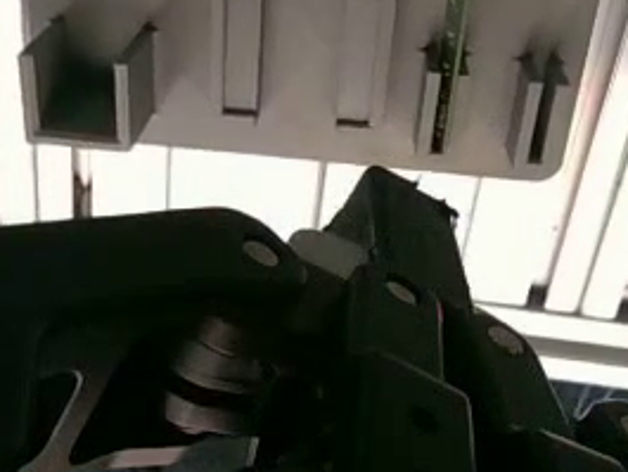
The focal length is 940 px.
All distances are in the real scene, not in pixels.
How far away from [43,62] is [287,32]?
0.288 feet

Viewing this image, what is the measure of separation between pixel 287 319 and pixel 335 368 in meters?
0.011

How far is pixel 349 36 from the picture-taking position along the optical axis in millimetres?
340

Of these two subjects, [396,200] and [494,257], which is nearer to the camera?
[396,200]

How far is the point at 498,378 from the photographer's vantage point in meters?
0.121

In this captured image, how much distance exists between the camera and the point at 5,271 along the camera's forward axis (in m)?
0.093

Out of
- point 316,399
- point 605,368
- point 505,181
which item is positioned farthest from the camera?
point 605,368

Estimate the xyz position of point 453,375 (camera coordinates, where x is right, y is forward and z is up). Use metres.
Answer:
(0.019, 0.126, -0.019)

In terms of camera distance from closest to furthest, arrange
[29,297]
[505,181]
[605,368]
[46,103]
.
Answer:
[29,297] < [46,103] < [505,181] < [605,368]

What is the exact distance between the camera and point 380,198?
163mm

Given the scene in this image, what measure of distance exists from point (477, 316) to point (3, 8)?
28.4cm

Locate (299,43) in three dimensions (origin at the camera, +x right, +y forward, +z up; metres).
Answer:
(-0.005, 0.351, 0.071)

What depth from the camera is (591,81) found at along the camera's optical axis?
1.179 ft

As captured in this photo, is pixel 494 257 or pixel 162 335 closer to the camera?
pixel 162 335

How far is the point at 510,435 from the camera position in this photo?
0.108 meters

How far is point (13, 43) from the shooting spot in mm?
369

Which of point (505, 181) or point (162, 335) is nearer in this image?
point (162, 335)

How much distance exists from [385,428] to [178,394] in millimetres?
31

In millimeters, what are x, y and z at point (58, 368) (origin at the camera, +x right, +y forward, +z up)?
(-26, 96, -14)

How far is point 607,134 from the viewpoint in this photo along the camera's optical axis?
36.9cm

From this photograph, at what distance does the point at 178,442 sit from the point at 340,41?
25.6 centimetres

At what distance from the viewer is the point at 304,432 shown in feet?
0.364
